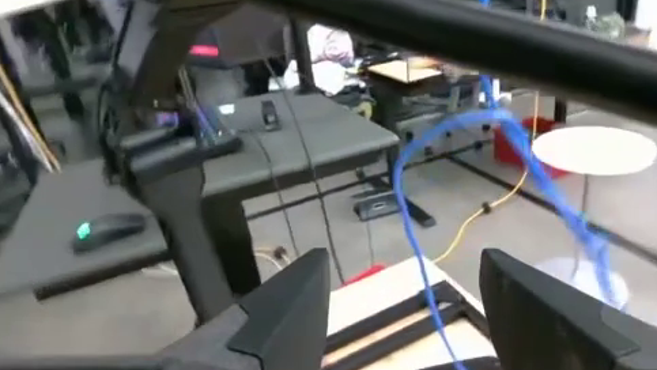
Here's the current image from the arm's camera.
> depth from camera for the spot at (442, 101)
Close to 3.34 m.
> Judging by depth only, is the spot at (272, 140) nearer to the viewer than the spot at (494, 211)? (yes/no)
yes
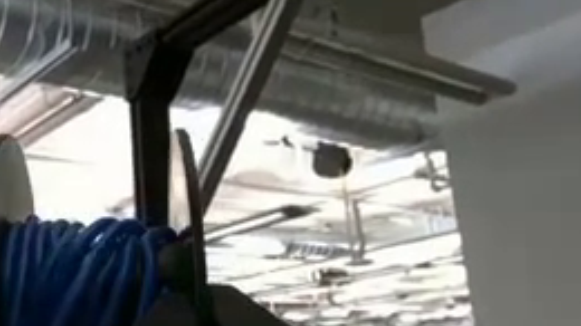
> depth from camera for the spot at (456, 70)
Close to 3.69 m.
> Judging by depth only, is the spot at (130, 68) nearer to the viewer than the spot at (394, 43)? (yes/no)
yes
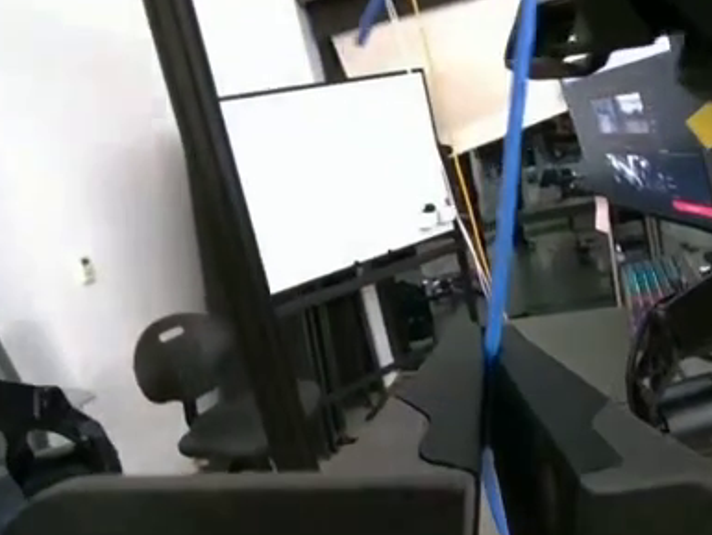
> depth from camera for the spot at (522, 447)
Close to 0.07 m.
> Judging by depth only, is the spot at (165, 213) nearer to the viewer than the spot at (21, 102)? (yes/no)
no
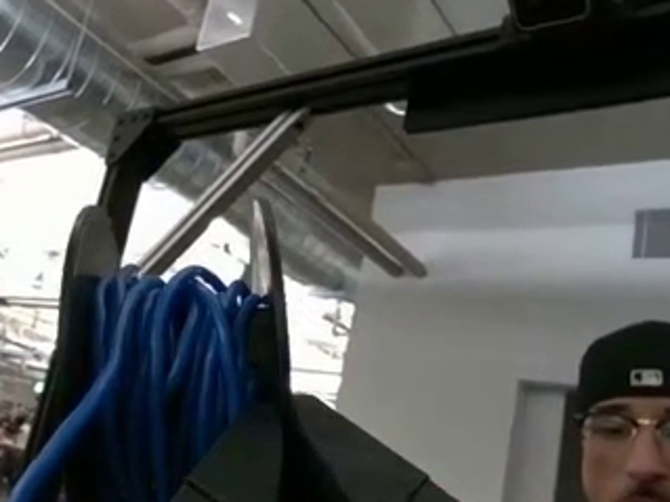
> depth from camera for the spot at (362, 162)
Close to 4.06 m.
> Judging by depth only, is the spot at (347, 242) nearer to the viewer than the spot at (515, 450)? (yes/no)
no
